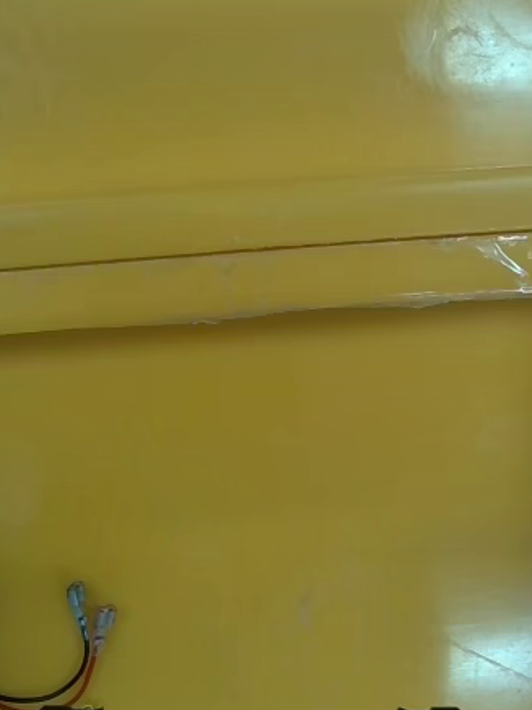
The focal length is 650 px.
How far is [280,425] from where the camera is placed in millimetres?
235

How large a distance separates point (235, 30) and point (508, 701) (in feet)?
0.92

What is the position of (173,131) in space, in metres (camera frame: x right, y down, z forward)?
(-0.030, -0.072, 0.215)

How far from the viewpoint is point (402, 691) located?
0.26 meters

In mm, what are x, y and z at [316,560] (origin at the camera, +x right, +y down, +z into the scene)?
(20, 81, 245)

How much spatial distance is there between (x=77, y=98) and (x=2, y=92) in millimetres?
23

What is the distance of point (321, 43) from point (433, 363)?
0.371ft

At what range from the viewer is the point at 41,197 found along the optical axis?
0.22m

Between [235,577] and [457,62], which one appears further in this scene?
[235,577]

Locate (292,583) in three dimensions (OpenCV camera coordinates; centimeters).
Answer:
(1.0, 9.0, 24.6)

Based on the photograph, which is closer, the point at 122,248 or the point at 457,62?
the point at 122,248

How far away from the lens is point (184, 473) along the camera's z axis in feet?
0.77

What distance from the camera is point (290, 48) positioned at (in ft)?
0.70

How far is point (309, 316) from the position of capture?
0.751ft

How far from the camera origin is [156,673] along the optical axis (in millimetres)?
249

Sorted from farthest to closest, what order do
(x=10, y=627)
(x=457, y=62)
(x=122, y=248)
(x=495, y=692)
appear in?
1. (x=495, y=692)
2. (x=10, y=627)
3. (x=457, y=62)
4. (x=122, y=248)

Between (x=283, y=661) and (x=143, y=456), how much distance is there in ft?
0.34

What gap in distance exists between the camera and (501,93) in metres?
0.22

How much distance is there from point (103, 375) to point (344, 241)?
0.10 metres

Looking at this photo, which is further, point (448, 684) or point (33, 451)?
point (448, 684)

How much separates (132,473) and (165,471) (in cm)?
1.2

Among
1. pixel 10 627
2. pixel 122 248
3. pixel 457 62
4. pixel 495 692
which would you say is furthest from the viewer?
pixel 495 692

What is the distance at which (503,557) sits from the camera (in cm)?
25.1
